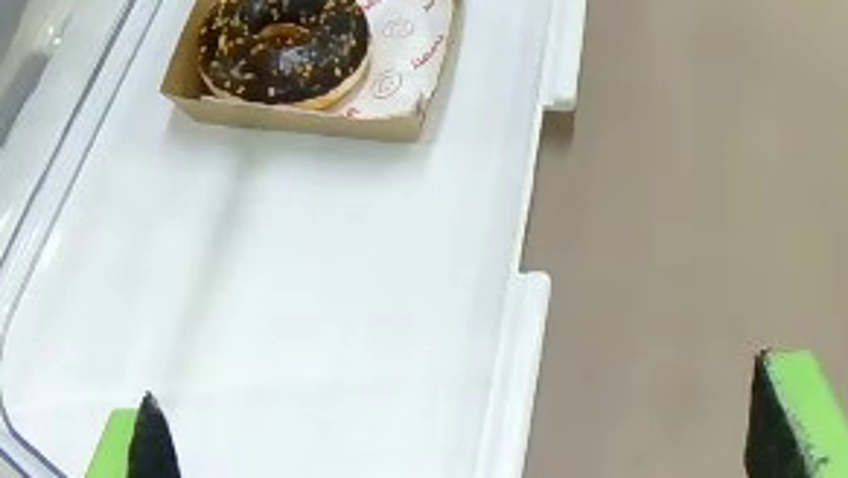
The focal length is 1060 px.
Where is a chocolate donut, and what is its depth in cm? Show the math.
Location: (287, 39)
Opposite edges: (199, 40), (368, 40)
Apparent span = 368 - 199 = 169 px
Real span ~ 9.1 cm
Distance = focal length * real span / apparent span = 1060 * 9.1 / 169 = 57.1 cm
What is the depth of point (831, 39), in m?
0.562
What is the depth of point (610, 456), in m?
0.423
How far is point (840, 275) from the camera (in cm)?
46.5
